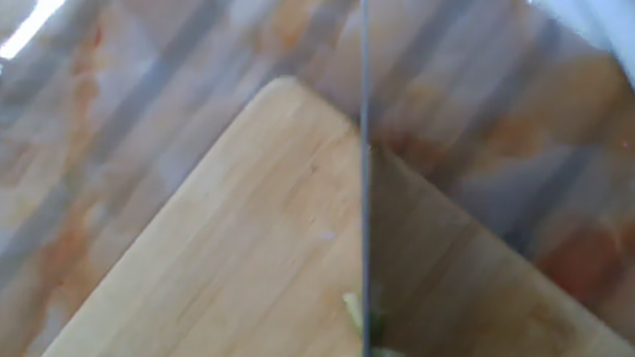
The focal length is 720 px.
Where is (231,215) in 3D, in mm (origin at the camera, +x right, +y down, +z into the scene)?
(-33, 15, 283)

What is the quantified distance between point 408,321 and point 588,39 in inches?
5.38

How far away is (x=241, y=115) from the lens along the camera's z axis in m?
0.285

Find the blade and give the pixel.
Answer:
[366,177]

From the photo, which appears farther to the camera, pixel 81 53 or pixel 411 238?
pixel 81 53

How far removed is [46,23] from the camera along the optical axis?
12.32 inches

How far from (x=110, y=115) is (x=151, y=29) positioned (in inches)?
1.56

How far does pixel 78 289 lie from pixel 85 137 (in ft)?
0.204

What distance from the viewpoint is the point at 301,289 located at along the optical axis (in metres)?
0.279

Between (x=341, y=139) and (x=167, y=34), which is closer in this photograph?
(x=341, y=139)

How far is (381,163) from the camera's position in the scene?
0.279m

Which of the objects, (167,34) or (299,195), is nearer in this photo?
(299,195)

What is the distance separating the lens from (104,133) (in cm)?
30.8

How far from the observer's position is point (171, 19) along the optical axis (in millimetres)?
308

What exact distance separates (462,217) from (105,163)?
0.148 meters

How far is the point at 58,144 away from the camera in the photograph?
310 millimetres

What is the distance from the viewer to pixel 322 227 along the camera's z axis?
0.916ft

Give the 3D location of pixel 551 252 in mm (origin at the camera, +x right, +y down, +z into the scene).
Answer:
(95, 30, 286)
